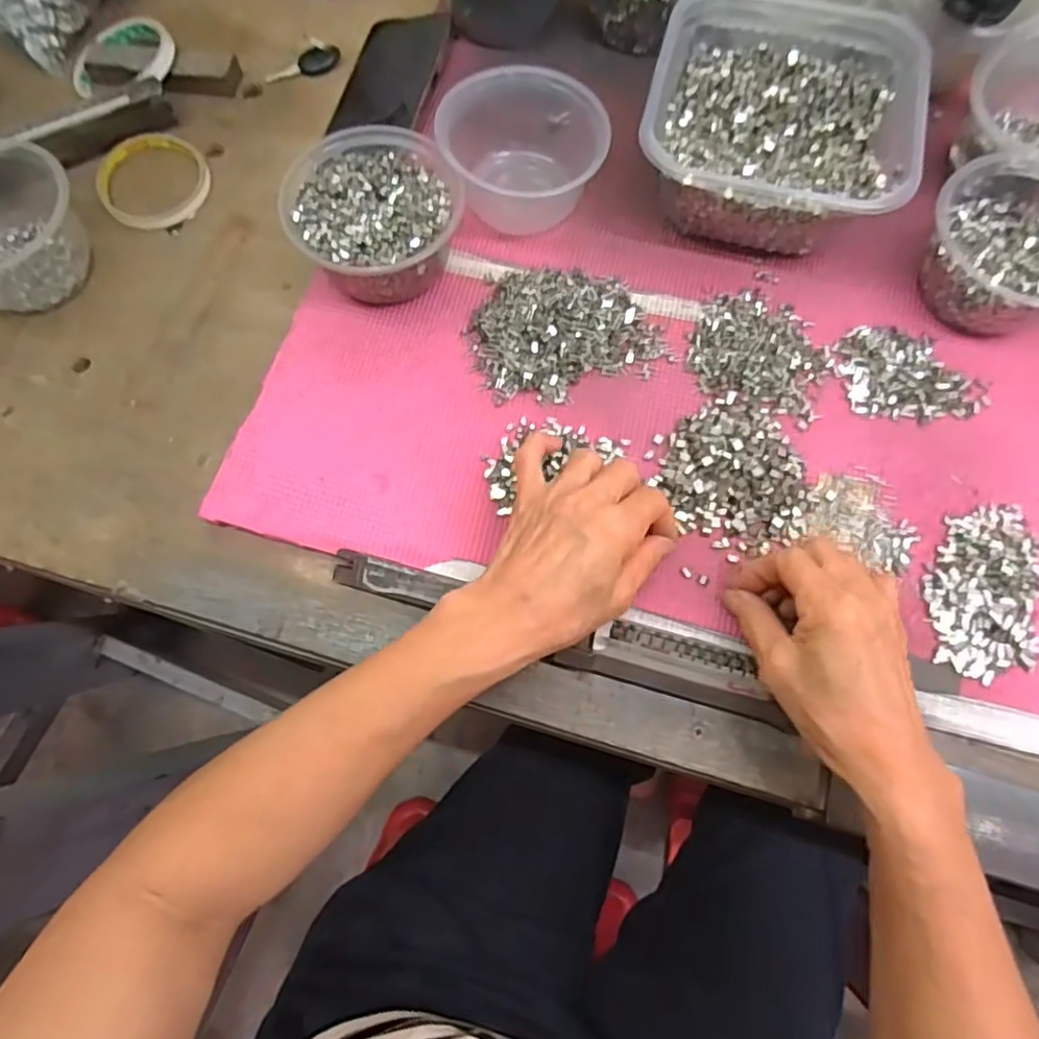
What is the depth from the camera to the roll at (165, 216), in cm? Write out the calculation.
Edges: (95, 180), (212, 180)
Actual size across the line of sight: about 9.0 cm
Size in pixels = 212 - 95 = 117 px
Focal length: about 650 px
Distance from the camera = focal length * actual size / size in pixels = 650 * 9.0 / 117 = 50.0 cm
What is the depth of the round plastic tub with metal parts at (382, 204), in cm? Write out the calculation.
Edges: (277, 205), (464, 205)
Actual size across the line of sight: about 12.9 cm
Size in pixels = 464 - 277 = 187 px
Distance from the camera = focal length * actual size / size in pixels = 650 * 12.9 / 187 = 44.8 cm
